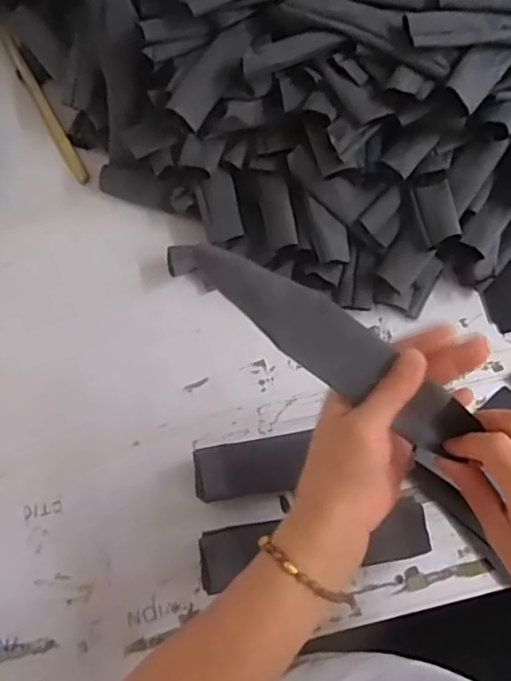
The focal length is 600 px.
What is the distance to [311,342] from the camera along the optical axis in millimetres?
379

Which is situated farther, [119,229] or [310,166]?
[119,229]

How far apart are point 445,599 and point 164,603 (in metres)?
0.247

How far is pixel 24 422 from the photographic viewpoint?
23.72 inches

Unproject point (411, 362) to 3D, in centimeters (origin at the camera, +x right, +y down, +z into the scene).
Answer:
(9.9, 1.4, 37.4)

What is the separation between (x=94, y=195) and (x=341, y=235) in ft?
0.933

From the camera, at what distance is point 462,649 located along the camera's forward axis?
24.10 inches

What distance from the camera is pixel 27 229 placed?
687mm

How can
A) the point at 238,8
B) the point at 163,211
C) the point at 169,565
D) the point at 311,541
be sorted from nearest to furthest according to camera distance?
the point at 311,541, the point at 169,565, the point at 238,8, the point at 163,211

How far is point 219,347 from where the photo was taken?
0.609 metres

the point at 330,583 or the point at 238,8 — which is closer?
the point at 330,583

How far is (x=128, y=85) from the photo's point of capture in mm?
646

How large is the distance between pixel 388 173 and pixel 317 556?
383 millimetres

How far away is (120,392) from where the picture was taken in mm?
600

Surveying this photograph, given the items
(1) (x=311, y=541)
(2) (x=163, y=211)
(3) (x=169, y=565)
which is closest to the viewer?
(1) (x=311, y=541)

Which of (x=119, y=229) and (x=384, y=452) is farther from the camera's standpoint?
(x=119, y=229)

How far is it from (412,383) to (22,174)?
54.4 centimetres

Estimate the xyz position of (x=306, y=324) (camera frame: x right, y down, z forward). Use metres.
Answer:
(0.033, -0.010, 0.378)

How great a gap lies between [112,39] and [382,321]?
393 mm

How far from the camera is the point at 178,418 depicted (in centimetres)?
58.8

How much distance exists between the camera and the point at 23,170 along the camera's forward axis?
71.8 cm

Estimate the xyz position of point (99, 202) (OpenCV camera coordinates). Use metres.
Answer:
(-0.169, -0.151, 0.685)

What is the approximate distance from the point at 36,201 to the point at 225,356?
28.9cm
